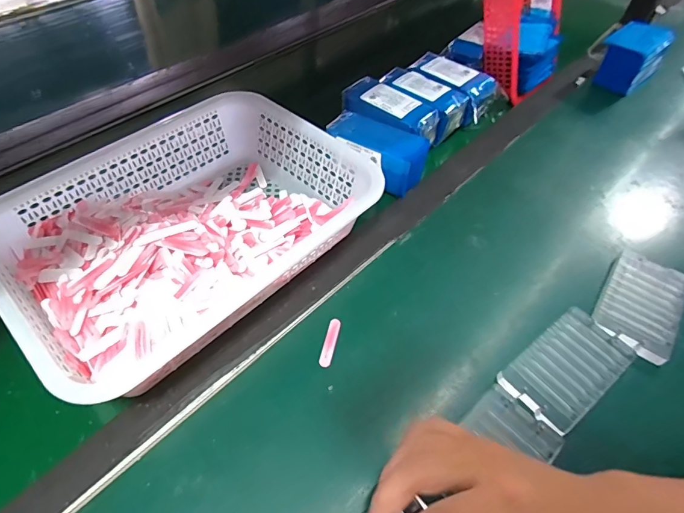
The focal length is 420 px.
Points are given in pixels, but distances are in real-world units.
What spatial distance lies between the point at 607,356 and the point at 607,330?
30 mm

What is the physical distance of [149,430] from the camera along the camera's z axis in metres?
0.339

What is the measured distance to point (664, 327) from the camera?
44.1cm

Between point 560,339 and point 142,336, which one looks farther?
point 560,339

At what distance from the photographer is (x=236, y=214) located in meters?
0.458

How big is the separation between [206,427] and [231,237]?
0.183 meters

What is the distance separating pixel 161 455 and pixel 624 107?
2.847 feet

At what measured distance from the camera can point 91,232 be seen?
41.5 centimetres

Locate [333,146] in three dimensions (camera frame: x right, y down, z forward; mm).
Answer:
(-10, -126, 483)

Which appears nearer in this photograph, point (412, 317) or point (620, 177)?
point (412, 317)

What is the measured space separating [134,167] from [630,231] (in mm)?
590

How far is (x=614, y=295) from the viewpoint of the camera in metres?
0.461

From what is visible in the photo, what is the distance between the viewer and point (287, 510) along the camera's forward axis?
321 millimetres

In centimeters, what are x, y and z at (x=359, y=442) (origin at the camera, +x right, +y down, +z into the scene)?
(1.4, 15.5, 35.3)

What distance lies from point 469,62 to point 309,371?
0.592m

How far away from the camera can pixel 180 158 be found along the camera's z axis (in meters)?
0.521

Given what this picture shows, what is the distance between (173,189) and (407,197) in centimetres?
29.8

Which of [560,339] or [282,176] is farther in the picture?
[282,176]

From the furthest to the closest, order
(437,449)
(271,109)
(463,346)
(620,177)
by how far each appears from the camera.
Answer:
(620,177)
(271,109)
(463,346)
(437,449)

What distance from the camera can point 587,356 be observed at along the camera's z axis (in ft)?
1.349

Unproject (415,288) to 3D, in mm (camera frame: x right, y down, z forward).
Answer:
(76, 34, 451)

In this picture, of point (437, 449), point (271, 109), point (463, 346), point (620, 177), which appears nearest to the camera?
point (437, 449)

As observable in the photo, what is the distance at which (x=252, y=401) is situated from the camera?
36.6cm
